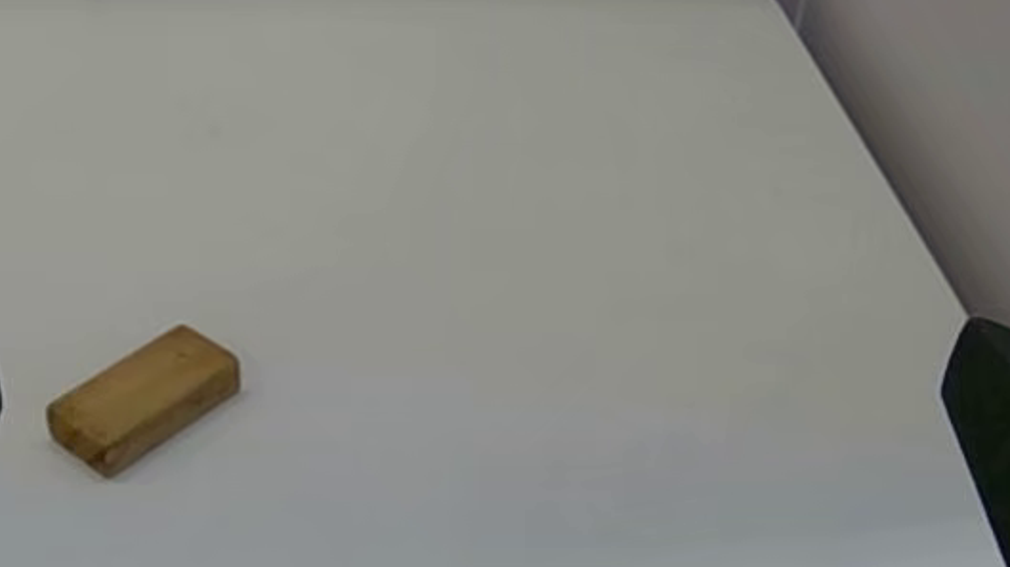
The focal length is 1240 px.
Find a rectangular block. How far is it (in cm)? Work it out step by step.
Location: (146, 396)
Edge pixels: (66, 449), (228, 349)
Span in the image = sqrt((228 - 66)^2 + (449 - 349)^2) = 190 px
Real span ≈ 6.3 cm
Depth = focal length * real span / span in the image = 1240 * 6.3 / 190 = 41.1 cm
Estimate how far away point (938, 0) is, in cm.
53.0
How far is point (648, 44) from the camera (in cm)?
63.4
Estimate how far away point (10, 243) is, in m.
0.491
